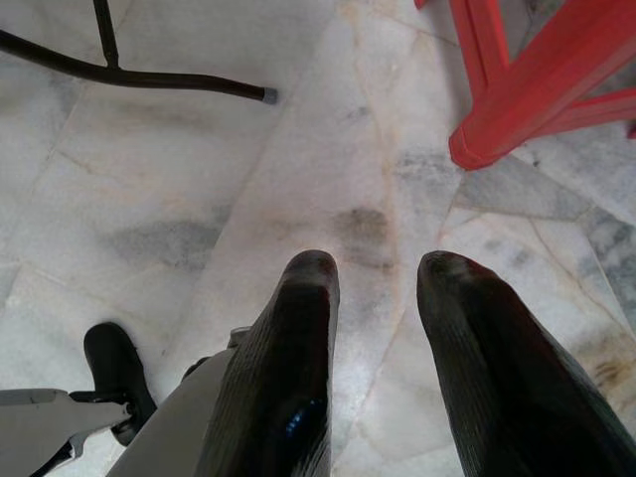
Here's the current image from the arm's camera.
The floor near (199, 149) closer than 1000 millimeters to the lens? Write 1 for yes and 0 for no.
1
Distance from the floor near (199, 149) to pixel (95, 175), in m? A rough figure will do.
0.18 meters
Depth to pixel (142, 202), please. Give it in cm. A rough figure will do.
67 centimeters
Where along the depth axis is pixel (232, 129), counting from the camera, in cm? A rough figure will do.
68 centimeters
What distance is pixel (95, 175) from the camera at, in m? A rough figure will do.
0.68 meters
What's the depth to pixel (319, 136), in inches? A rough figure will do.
27 inches
